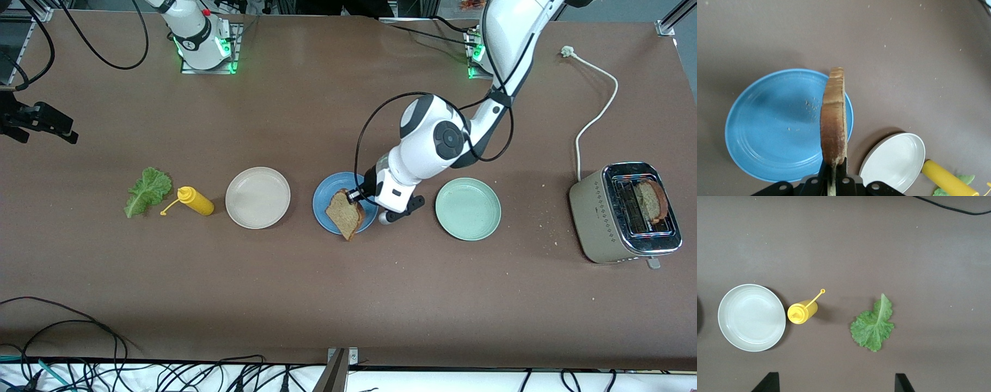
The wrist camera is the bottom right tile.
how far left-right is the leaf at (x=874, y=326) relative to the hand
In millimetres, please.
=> Looks like 78 millimetres right.
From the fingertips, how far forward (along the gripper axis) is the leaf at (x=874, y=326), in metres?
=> 0.401 metres in the pointing direction.
